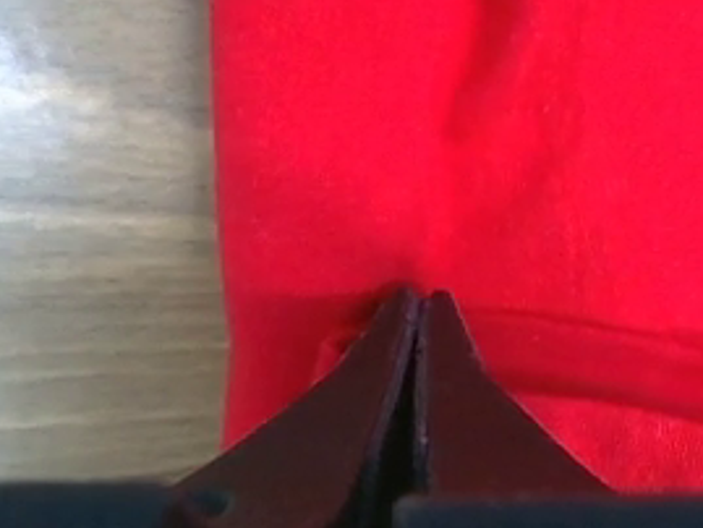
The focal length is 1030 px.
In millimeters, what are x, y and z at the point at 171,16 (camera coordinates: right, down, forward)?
(-25, -35, 145)

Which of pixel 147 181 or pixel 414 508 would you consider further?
pixel 147 181

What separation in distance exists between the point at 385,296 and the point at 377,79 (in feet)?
0.106

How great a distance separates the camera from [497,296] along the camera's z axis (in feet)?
0.518

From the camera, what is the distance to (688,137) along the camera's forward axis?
160 millimetres

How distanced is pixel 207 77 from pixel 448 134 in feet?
0.118

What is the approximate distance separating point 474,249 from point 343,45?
0.037 meters

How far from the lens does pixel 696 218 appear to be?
6.39 inches

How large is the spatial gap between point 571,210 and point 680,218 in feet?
0.065

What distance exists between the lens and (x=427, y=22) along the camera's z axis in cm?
14.9

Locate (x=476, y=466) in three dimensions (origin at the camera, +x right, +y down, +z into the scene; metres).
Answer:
(0.010, 0.016, 0.084)

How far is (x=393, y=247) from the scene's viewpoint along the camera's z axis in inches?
6.01

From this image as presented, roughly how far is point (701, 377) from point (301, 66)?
0.272 feet

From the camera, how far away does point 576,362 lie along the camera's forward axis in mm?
162

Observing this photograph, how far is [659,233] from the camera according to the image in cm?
16.1

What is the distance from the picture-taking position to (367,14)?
14.7 cm

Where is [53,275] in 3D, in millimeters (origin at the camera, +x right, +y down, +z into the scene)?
(-42, 1, 150)

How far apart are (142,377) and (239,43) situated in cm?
5.1

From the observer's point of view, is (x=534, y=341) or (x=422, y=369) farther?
(x=534, y=341)

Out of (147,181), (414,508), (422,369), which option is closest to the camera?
(414,508)

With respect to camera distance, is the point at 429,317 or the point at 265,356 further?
the point at 265,356

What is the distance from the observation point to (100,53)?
145 mm

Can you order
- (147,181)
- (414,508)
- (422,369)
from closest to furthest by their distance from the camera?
(414,508) < (422,369) < (147,181)
